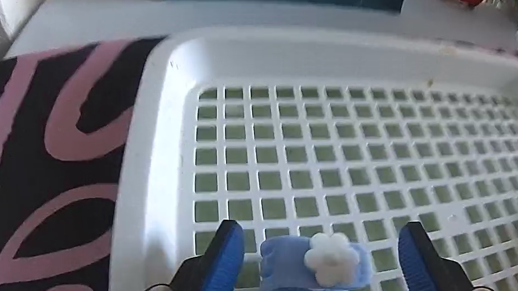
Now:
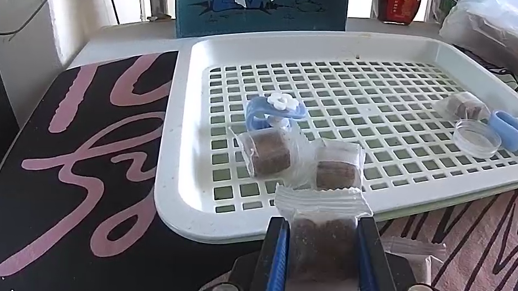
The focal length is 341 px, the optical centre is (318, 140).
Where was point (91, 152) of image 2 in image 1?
[17, 269]
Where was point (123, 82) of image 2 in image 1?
[66, 102]
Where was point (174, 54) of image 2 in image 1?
[145, 50]
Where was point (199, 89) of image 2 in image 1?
[177, 153]
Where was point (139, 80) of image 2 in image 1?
[89, 100]
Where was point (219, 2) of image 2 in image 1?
out of view
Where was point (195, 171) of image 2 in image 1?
out of view
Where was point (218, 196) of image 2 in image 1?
out of view
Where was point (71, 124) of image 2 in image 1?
out of view
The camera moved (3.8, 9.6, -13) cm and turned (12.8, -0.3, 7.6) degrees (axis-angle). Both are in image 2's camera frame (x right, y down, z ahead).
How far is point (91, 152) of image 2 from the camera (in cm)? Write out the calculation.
Match in image 1: (17, 269)
Lens distortion: too large to triangulate
Depth by eye ≈ 22.0 cm
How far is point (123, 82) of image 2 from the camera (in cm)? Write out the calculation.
Match in image 1: (66, 102)
Lens distortion: too large to triangulate
Depth by eye ≈ 30.9 cm
